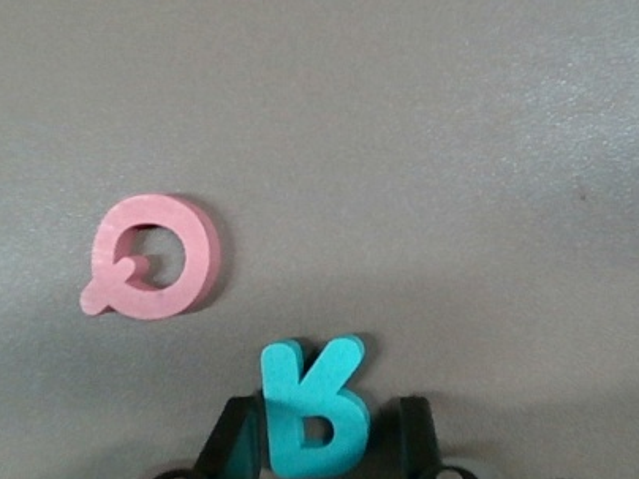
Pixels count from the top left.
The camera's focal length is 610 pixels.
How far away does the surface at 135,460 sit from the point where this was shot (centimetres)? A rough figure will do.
17 centimetres
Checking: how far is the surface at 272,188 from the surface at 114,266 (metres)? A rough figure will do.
0.05 metres
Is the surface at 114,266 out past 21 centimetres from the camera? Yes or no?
No
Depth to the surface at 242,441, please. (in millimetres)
144 millimetres
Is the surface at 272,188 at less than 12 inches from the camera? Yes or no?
Yes
